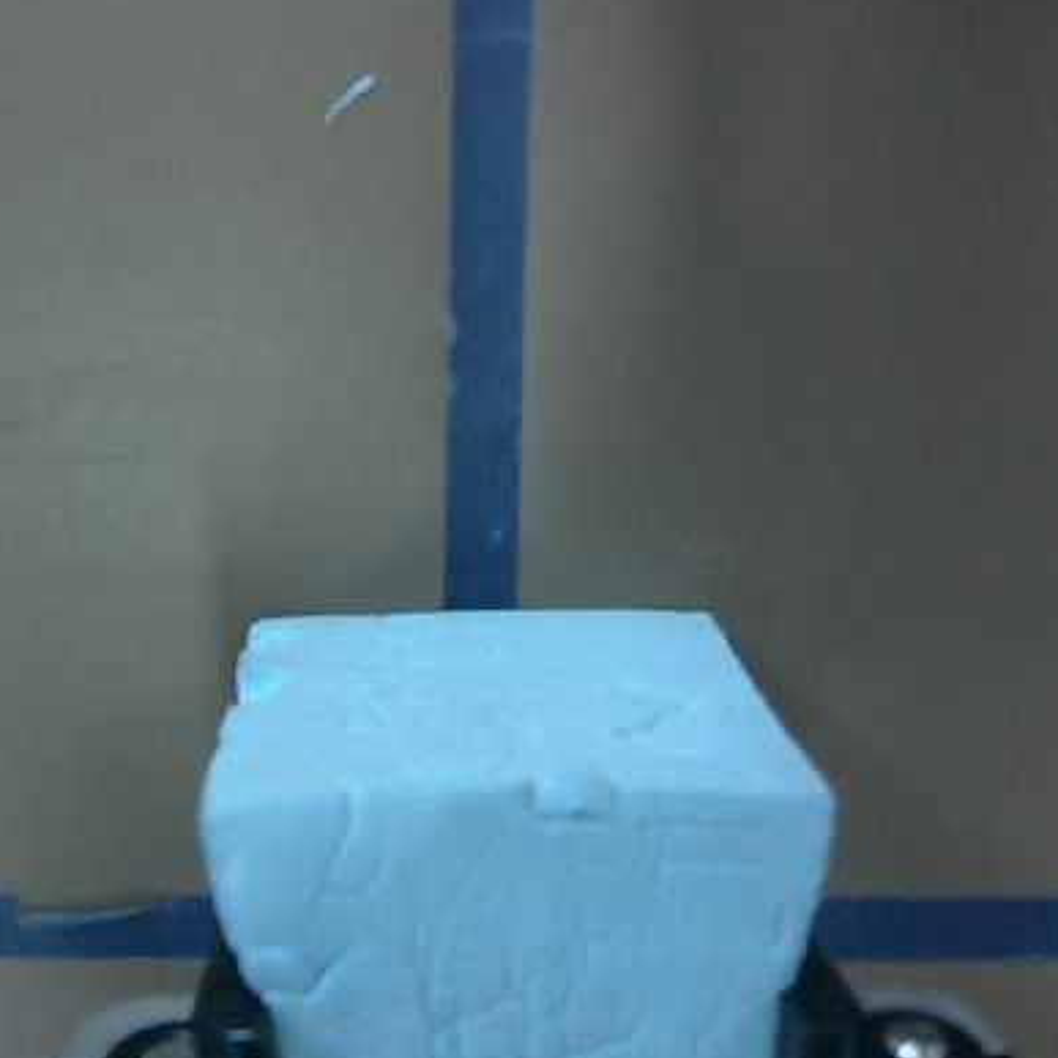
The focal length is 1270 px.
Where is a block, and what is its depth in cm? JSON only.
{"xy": [515, 846], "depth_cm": 12.0}
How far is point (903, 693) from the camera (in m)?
0.18
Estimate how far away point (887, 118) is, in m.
0.16
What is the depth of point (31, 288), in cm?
16.6
